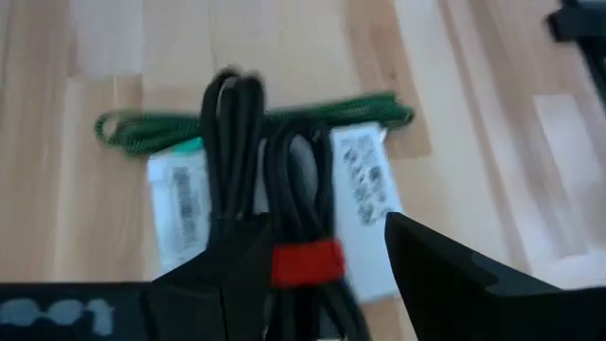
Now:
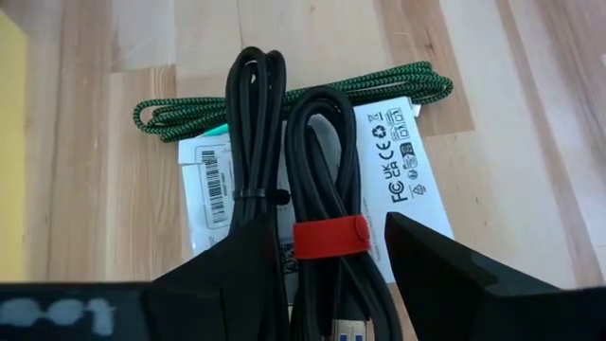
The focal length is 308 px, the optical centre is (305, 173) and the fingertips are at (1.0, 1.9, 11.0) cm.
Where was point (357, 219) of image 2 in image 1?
[334, 243]
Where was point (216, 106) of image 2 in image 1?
[188, 122]
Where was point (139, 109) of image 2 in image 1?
[102, 120]
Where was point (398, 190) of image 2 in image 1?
[368, 212]
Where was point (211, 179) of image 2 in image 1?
[183, 196]
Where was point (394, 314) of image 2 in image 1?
[365, 331]
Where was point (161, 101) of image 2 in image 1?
[128, 114]
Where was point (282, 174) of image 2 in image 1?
[260, 198]
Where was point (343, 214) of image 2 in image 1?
[321, 238]
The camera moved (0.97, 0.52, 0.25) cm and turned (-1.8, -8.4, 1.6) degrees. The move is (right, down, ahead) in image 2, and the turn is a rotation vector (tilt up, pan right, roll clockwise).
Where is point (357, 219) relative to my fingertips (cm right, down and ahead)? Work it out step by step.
Match in image 1: (334, 243)
Lens distortion: small
Without the rotation = (334, 243) rotated by (1.8, 8.4, -1.6) degrees = (382, 233)
Shift in x = 382 - 357 = 25 px
Pixels from centre = 382 - 305 = 77 px
Depth = (focal length * move right - pixels from centre * move ahead) / shift = (308 * 0.97 - 77 * 0.25) / 25 = (298.76 - 19.25) / 25 = 279.51 / 25 = 11.2 cm
Right of the camera = (x - centre x) * depth / focal length = (357 - 305) * 11.2 / 308 = 1.9 cm
Down from the camera = (y - centre y) * depth / focal length = (219 - 173) * 11.2 / 308 = 1.7 cm
Offset = (right, down, depth) - fingertips = (1.9, 1.7, 11.2) - (1.0, 1.9, 11.0) = (0.9, -0.2, 0.2) cm
Between the fingers? yes
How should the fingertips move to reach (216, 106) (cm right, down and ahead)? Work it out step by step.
Match in image 1: (188, 122)
Lens distortion: small
Without the rotation = (188, 122) rotated by (1.8, 8.4, -1.6) degrees = (235, 117)
Shift in x = 235 - 216 = 19 px
Pixels from centre = 235 - 305 = -70 px
Depth = (focal length * move right - pixels from centre * move ahead) / shift = (308 * 0.97 - (-70) * 0.25) / 19 = (298.76 - (-17.5)) / 19 = 316.26 / 19 = 16.6 cm
Right of the camera = (x - centre x) * depth / focal length = (216 - 305) * 16.6 / 308 = -4.8 cm
Down from the camera = (y - centre y) * depth / focal length = (106 - 173) * 16.6 / 308 = -3.6 cm
Offset = (right, down, depth) - fingertips = (-4.8, -3.6, 16.6) - (1.0, 1.9, 11.0) = (-5.8, -5.5, 5.6) cm
Between the fingers? no
